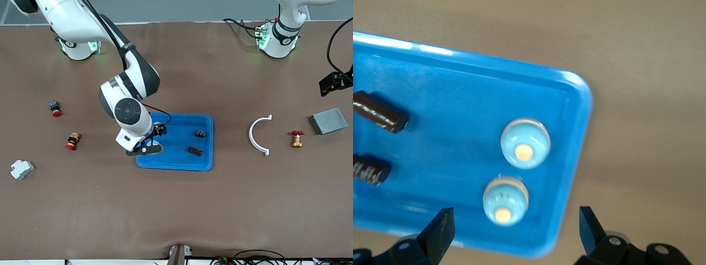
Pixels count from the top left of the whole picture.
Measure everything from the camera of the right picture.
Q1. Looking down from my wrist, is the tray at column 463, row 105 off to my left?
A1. Yep.

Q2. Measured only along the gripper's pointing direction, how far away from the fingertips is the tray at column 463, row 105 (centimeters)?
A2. 12.8 centimeters more.

